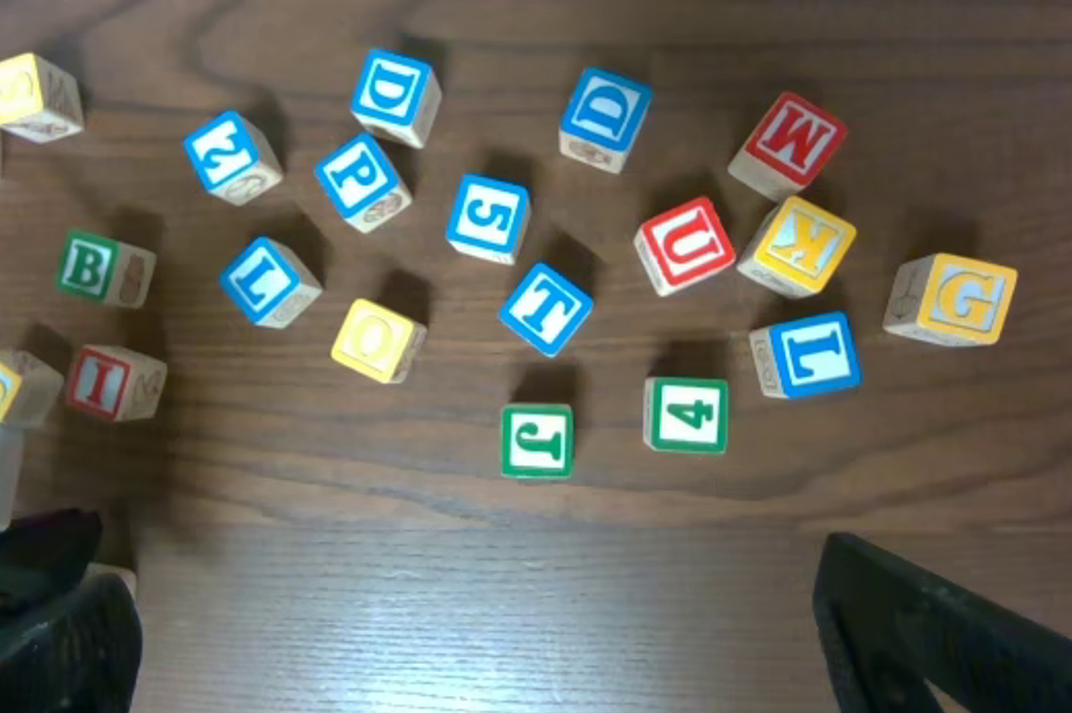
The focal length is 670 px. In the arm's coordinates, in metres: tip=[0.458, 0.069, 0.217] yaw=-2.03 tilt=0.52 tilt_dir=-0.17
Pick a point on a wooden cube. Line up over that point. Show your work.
Wooden cube: pixel (31, 89)
Where the gripper would land: (528, 479)
Error right in the picture: about -0.242 m
Error up in the picture: about 0.186 m
Picture right, in the arm's axes = (cos(yaw), sin(yaw)) = (cos(-2.03), sin(-2.03)) = (-0.443, -0.896)
Picture up, in the arm's axes = (-sin(yaw), cos(yaw)) = (0.896, -0.443)
Move = error right * picture right + error up * picture up = -0.242 * (-0.443, -0.896) + 0.186 * (0.896, -0.443) = (0.274, 0.134) m
New position = tip + move = (0.458, 0.069) + (0.274, 0.134) = (0.732, 0.203) m
Distance to move = sqrt(0.274^2 + 0.134^2) = 0.305 m
Already lined up (within 0.02 m)? 0.305 >= 0.02, so no
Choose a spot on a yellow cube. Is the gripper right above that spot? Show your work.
Yellow cube: pixel (800, 244)
Where the gripper would land: (528, 479)
Error right in the picture: about 0.110 m
Error up in the picture: about 0.097 m
Picture right, in the arm's axes = (cos(yaw), sin(yaw)) = (cos(-2.03), sin(-2.03)) = (-0.443, -0.896)
Picture up, in the arm's axes = (-sin(yaw), cos(yaw)) = (0.896, -0.443)
Move = error right * picture right + error up * picture up = 0.110 * (-0.443, -0.896) + 0.097 * (0.896, -0.443) = (0.038, -0.142) m
New position = tip + move = (0.458, 0.069) + (0.038, -0.142) = (0.496, -0.073) m
Distance to move = sqrt(0.038^2 + (-0.142)^2) = 0.147 m
Lined up (within 0.02 m)? 0.147 >= 0.02, so no
